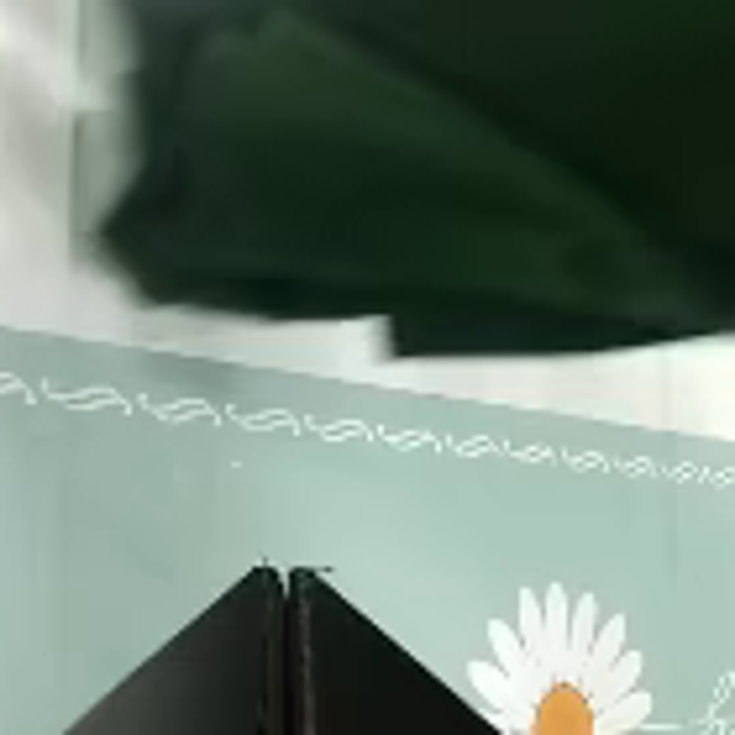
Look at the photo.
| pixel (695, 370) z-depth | 604 mm |
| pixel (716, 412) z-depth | 608 mm |
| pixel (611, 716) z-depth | 523 mm |
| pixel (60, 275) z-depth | 389 mm |
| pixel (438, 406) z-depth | 488 mm |
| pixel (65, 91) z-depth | 403 mm |
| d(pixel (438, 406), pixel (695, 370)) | 172 mm |
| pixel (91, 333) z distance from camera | 393 mm |
